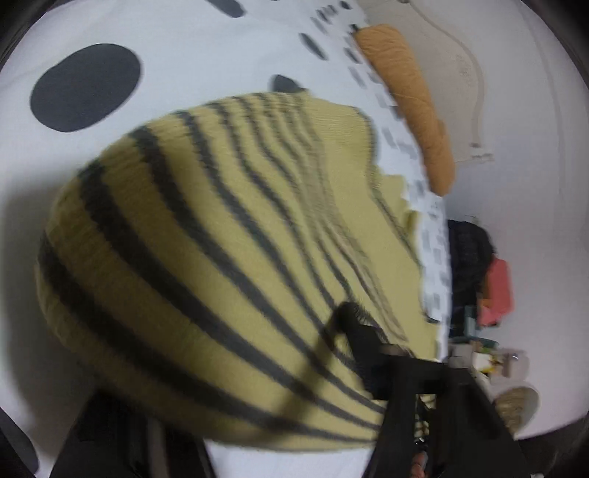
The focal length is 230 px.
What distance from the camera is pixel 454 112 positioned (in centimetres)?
113.0

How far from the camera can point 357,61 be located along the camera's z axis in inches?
17.63

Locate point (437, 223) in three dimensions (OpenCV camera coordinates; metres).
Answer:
(0.709, -0.115, 0.934)

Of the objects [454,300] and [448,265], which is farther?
[454,300]

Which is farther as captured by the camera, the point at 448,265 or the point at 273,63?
the point at 448,265

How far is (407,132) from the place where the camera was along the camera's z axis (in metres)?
0.76

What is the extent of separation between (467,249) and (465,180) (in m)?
0.65

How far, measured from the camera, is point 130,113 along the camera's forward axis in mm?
80

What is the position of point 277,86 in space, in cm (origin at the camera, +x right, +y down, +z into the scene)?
(-1.2, -14.7, 17.2)

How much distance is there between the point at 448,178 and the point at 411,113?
40.8 centimetres

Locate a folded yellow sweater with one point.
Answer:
(228,235)

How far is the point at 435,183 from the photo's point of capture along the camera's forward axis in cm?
90.8

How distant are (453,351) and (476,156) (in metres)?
1.57

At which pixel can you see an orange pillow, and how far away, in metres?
(412,103), 0.680 metres

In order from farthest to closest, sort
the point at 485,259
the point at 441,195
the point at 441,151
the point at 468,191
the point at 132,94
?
the point at 468,191, the point at 485,259, the point at 441,195, the point at 441,151, the point at 132,94

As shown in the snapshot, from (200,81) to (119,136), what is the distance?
0.230 feet

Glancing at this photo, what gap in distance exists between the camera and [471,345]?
3.867ft

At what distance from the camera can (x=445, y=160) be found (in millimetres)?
855

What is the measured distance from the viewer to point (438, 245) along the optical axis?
85.6cm
